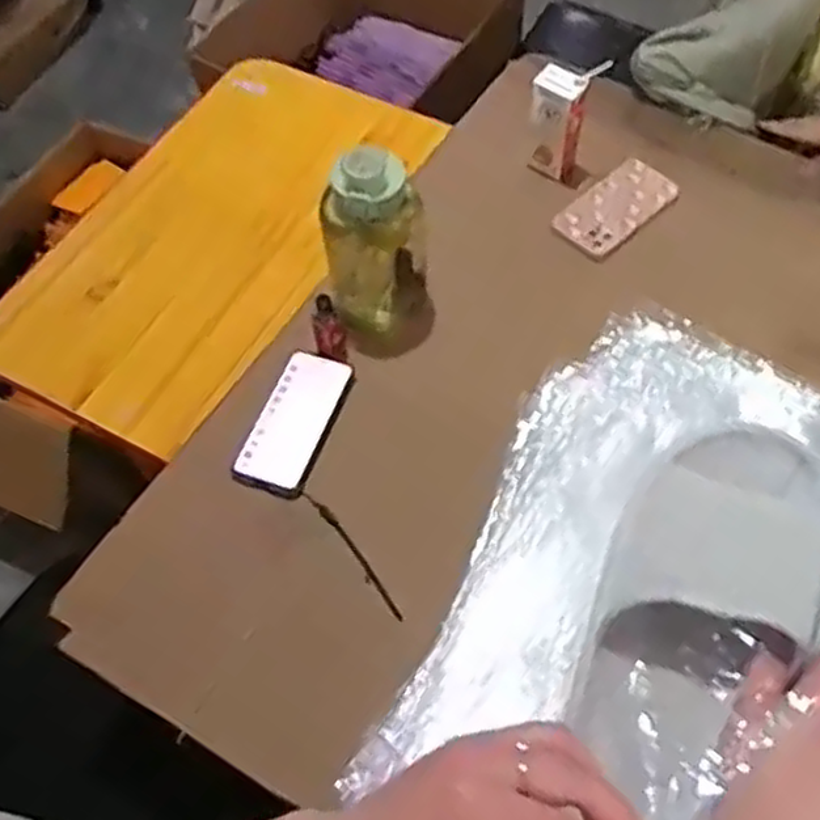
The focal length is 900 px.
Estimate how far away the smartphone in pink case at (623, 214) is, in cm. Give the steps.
Edges: (571, 243), (658, 171)
Real size ≈ 14.2 cm
Apparent size = √((658 - 571)² + (243 - 171)²) = 113 px
Distance from the camera = focal length × real size / apparent size = 900 × 14.2 / 113 = 113.1 cm
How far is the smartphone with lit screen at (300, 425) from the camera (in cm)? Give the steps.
Edges: (324, 357), (261, 489)
Real size ≈ 15.4 cm
Apparent size = √((324 - 261)² + (489 - 357)²) = 146 px
Distance from the camera = focal length × real size / apparent size = 900 × 15.4 / 146 = 94.9 cm
